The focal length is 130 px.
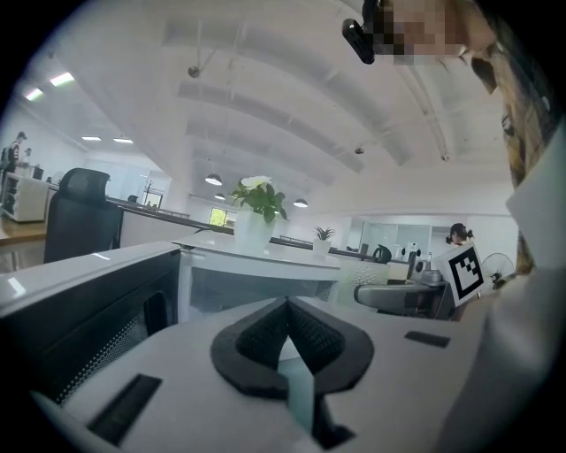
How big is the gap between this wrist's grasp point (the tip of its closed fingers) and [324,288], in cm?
22.8

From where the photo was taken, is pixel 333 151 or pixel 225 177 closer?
pixel 333 151

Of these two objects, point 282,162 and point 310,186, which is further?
point 310,186

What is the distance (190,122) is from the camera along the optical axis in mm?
2693

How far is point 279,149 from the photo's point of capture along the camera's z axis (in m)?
3.622

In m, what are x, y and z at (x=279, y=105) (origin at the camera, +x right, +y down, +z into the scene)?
(-0.124, -2.645, 2.286)

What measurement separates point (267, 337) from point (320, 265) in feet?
0.620

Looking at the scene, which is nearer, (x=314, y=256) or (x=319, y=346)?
(x=319, y=346)

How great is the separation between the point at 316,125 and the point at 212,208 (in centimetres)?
507.9

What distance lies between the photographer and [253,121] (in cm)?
278.0

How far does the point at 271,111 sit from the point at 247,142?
4.399 ft

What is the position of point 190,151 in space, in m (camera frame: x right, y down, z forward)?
(-3.251, -2.639, 3.681)

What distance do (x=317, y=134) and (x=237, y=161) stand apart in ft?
9.201

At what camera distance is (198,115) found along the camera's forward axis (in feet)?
8.230

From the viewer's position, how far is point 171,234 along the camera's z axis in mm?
554

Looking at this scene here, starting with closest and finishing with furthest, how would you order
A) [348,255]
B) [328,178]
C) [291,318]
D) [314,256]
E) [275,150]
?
[291,318] → [314,256] → [348,255] → [275,150] → [328,178]

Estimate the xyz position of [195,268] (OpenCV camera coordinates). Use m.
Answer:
(-0.127, 0.058, 0.166)

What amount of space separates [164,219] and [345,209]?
4.605 meters

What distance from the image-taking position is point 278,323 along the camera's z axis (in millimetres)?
87

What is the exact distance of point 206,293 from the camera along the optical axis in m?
0.339

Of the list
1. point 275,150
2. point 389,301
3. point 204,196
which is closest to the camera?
point 389,301

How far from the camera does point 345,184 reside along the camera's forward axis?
14.017 ft

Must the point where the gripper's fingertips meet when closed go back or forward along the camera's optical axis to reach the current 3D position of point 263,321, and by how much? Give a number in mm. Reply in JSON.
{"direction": "back", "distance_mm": 37}

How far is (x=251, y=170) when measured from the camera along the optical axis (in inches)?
180.88

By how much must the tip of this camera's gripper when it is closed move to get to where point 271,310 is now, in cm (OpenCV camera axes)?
(-1.7, 0.4, -2.6)

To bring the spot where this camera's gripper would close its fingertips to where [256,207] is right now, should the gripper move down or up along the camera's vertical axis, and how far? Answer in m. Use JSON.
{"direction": "up", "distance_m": 0.091}

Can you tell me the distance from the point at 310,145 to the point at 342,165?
3.847 feet
